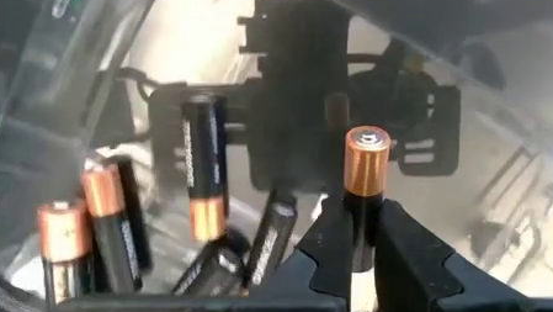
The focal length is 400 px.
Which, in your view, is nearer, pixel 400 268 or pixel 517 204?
pixel 400 268

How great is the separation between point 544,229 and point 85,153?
164 mm

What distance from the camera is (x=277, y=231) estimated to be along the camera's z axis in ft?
0.434

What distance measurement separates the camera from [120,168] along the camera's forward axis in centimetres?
13.8

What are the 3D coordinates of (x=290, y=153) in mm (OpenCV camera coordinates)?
(5, -1, 134)

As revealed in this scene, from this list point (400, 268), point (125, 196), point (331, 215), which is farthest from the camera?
point (125, 196)

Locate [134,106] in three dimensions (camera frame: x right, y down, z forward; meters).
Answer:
(-0.045, -0.016, 0.131)

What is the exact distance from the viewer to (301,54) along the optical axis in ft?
0.409

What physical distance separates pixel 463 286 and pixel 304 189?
0.266 ft

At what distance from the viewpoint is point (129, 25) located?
12.4 centimetres

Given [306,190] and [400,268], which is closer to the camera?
[400,268]

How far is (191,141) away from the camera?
0.125m

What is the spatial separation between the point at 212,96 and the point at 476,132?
0.088 metres

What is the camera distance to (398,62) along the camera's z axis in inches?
4.88

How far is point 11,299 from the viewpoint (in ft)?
0.504

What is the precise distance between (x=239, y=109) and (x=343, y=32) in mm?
41

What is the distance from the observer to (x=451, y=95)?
126 millimetres

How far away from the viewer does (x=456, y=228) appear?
0.458 ft

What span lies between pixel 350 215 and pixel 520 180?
0.267ft

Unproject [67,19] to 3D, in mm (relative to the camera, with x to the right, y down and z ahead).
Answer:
(-62, -41, 124)

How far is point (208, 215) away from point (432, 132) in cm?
7.8

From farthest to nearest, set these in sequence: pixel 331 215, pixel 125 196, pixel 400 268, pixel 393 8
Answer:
pixel 125 196 → pixel 393 8 → pixel 331 215 → pixel 400 268

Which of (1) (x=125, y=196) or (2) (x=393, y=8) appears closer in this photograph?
(2) (x=393, y=8)
